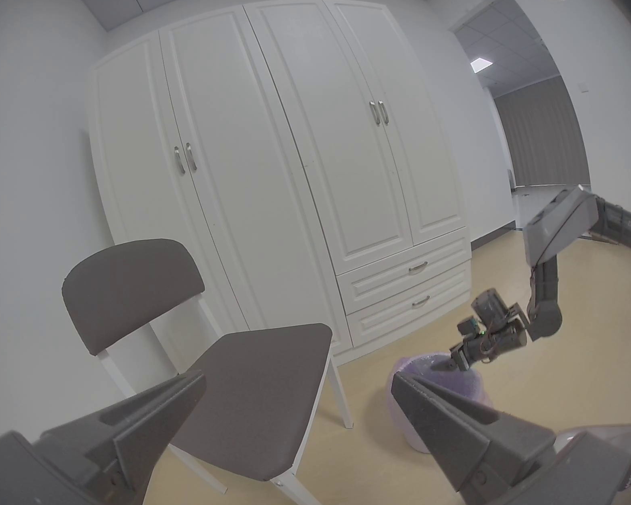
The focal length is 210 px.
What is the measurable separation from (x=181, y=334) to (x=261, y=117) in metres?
0.91

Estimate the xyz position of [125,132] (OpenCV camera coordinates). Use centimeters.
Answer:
(-71.7, -49.6, 55.8)

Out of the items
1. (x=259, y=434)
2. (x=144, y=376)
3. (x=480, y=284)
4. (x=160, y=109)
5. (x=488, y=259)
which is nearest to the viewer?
(x=259, y=434)

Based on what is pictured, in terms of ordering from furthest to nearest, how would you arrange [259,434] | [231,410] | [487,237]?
[487,237] > [231,410] > [259,434]

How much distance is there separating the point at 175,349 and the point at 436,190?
137.8cm

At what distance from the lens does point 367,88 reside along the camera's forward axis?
0.78 meters

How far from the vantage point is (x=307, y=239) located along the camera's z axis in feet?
2.60

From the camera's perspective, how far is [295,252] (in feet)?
2.58

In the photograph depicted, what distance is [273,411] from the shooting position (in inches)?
10.82

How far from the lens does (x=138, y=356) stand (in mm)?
701

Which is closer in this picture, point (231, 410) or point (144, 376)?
point (231, 410)

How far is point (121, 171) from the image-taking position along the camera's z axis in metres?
0.58

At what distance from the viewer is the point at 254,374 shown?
1.235ft

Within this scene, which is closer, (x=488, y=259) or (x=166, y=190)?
(x=166, y=190)

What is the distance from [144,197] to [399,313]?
119.8 centimetres

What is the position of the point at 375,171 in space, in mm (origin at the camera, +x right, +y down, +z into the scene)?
(251, -334, 831)

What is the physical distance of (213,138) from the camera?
659 millimetres

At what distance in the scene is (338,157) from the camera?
2.574 feet

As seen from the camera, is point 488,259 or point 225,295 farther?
point 488,259

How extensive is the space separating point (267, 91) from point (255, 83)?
6.0cm

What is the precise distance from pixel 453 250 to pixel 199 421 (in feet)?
3.97

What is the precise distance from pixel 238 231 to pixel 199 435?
628 millimetres

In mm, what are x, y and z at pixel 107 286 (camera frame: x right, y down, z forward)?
(-455, 65, 322)
